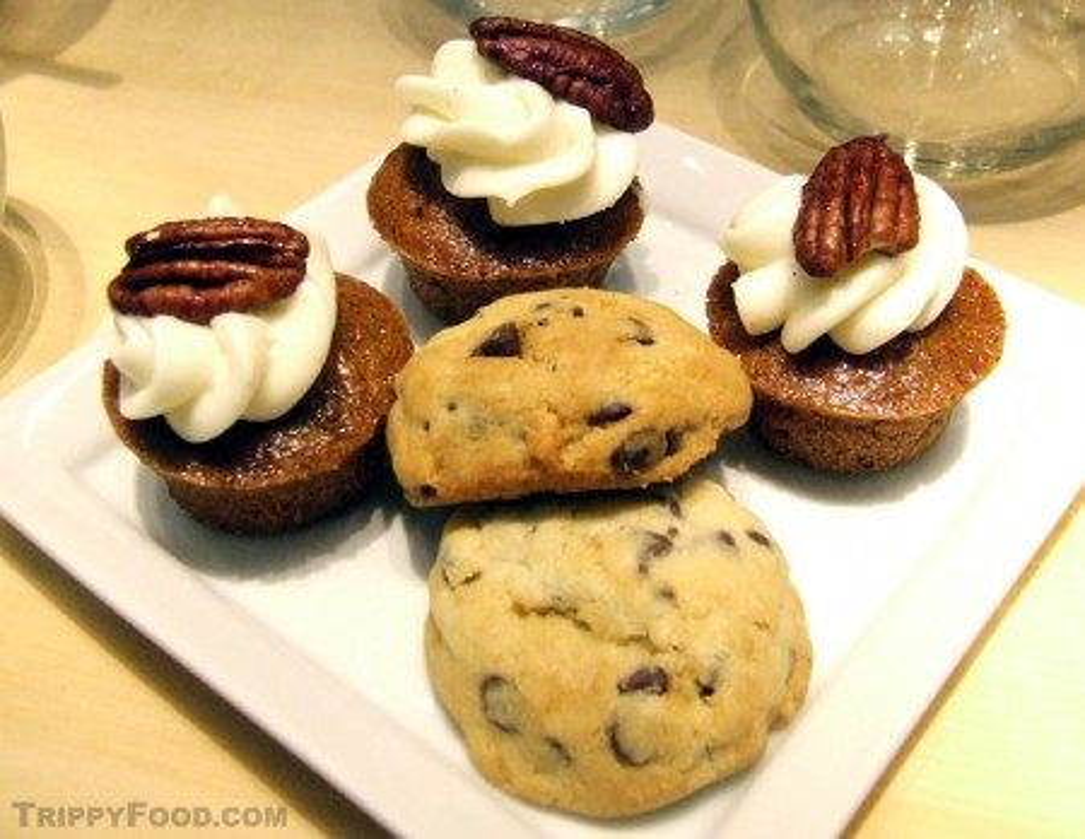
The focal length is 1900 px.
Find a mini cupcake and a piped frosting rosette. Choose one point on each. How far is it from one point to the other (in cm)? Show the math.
Mini cupcake: at (854, 312), depth ≈ 29.0 cm
Piped frosting rosette: at (514, 141), depth ≈ 30.4 cm
Gap across the image ≈ 5.9 cm
Depth gap = 30.4 − 29.0 = 1.4 cm
Distance = √(gap across the image² + depth gap²) = √(5.9² + 1.4²) = 6.1 cm
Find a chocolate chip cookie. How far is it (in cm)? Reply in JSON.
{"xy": [613, 642], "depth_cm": 26.0}
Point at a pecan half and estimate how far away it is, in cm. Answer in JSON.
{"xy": [208, 268], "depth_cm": 28.4}
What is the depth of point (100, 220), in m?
0.37
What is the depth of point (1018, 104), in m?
0.39
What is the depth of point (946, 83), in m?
0.39
